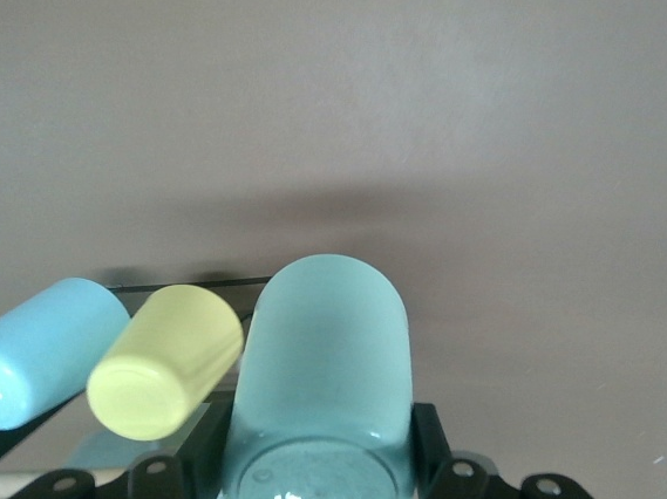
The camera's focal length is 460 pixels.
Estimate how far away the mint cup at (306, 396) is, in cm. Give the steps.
Actual span ≈ 5.4 cm
Endpoints: (235, 396), (412, 396)
Span in pixels = 412 − 235 = 177 px
Depth = focal length × actual span / span in pixels = 460 × 5.4 / 177 = 14.0 cm
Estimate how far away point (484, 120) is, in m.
0.355
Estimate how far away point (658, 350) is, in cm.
40.1
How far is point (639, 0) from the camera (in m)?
0.328
